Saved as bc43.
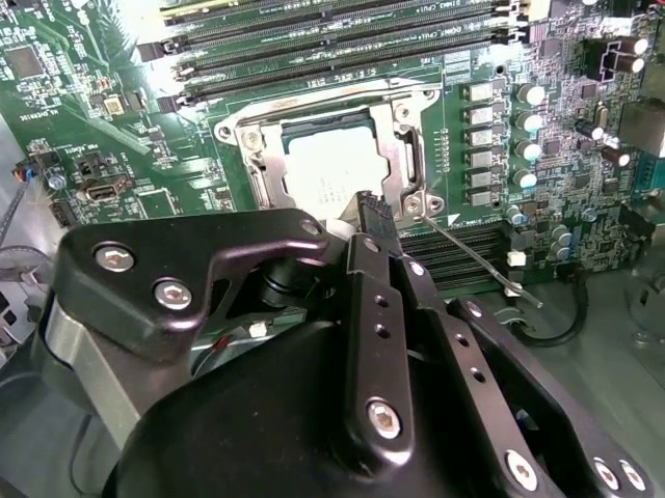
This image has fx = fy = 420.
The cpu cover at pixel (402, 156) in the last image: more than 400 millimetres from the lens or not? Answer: no
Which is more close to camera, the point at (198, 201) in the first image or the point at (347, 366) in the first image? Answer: the point at (347, 366) in the first image
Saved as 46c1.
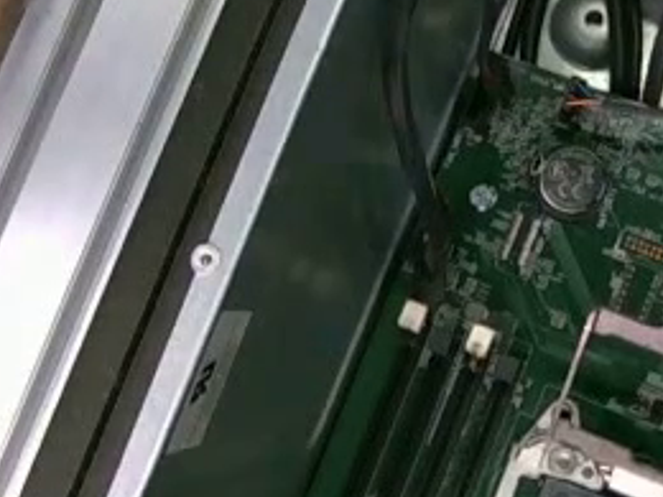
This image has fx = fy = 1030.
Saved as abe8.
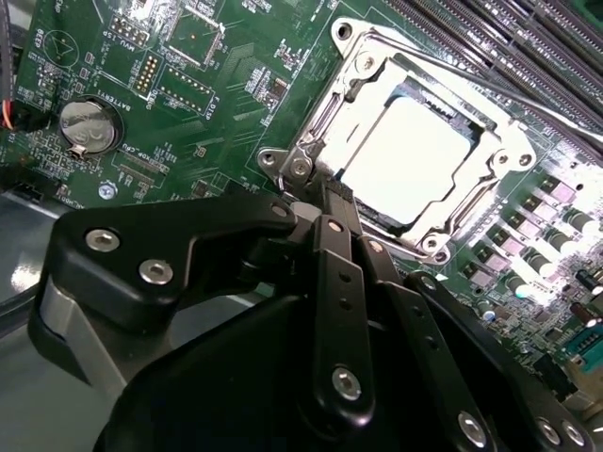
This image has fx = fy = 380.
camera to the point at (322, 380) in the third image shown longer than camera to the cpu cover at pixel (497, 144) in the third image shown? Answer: no
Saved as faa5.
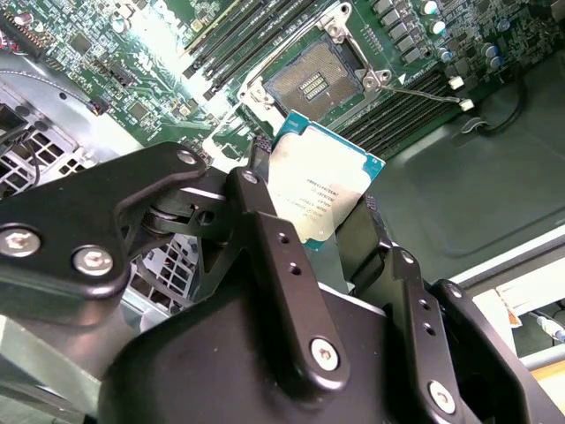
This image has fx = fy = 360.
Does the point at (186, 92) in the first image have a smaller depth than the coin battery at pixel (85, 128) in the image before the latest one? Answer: no
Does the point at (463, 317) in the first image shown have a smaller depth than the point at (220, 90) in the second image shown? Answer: yes
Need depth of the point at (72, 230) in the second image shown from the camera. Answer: 364 millimetres
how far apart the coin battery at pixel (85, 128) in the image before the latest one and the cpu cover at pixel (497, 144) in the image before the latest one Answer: 160 millimetres
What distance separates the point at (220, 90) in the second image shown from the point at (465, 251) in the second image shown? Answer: 152 millimetres
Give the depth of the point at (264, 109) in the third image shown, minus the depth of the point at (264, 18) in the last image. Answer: -94 millimetres
